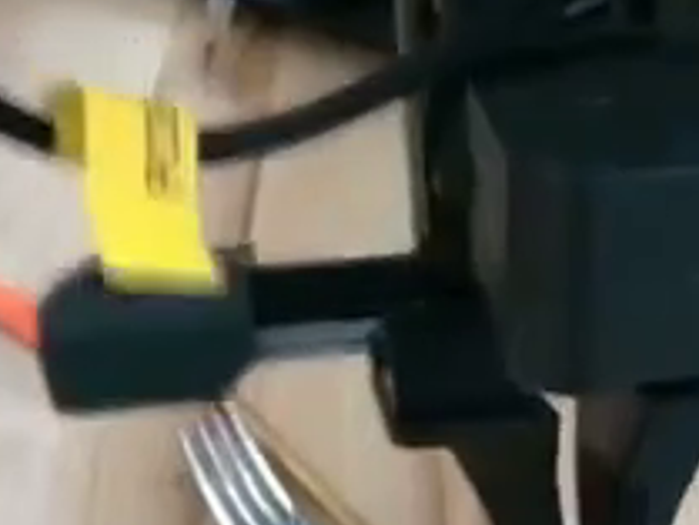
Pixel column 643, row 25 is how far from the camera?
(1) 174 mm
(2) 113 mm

1

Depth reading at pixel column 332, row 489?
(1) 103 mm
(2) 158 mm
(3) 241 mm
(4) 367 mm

4

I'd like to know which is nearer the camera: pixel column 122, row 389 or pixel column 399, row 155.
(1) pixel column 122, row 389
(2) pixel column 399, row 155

1

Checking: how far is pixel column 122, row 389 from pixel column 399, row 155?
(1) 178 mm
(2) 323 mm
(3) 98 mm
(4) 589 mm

2

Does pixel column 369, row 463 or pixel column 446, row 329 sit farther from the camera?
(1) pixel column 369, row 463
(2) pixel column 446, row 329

1

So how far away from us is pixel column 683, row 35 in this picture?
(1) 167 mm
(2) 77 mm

1

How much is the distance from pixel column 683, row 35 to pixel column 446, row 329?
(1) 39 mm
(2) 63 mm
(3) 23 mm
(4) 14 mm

2

